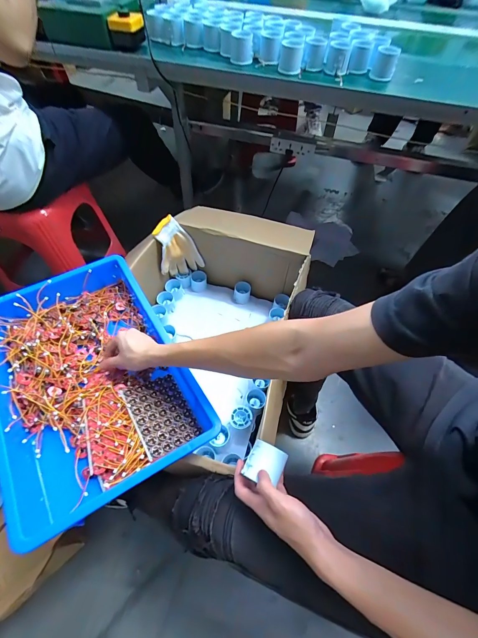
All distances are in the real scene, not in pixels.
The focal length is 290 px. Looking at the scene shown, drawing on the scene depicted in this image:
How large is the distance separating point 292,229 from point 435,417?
2.120 feet

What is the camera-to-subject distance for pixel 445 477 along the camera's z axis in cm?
36.2

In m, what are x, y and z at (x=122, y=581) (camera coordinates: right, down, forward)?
(-0.288, 0.650, 0.720)

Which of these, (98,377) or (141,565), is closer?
(98,377)

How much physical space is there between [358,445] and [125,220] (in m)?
1.196

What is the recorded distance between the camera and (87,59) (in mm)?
779

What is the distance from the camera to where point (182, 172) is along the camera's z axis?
3.972 feet

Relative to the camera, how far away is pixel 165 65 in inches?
27.81

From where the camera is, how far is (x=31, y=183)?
0.735 metres

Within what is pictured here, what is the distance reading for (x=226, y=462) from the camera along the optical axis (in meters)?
0.688

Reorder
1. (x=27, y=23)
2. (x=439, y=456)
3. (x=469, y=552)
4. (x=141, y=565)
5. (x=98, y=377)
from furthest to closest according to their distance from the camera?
(x=141, y=565)
(x=27, y=23)
(x=98, y=377)
(x=439, y=456)
(x=469, y=552)

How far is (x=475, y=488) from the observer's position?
342 mm

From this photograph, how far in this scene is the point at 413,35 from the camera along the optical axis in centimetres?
103.3

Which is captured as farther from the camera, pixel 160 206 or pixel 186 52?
pixel 160 206

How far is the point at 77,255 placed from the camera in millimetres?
916

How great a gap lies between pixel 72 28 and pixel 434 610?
4.124 ft

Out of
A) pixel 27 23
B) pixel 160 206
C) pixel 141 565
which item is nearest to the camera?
pixel 27 23

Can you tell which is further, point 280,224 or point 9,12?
point 280,224

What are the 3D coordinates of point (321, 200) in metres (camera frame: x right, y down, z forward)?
(0.470, -0.680, 1.665)

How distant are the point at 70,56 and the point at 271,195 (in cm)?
107.7

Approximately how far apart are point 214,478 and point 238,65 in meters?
0.915

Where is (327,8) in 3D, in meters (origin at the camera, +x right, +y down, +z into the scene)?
(0.350, -1.231, 1.153)

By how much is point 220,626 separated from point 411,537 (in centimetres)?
61.6
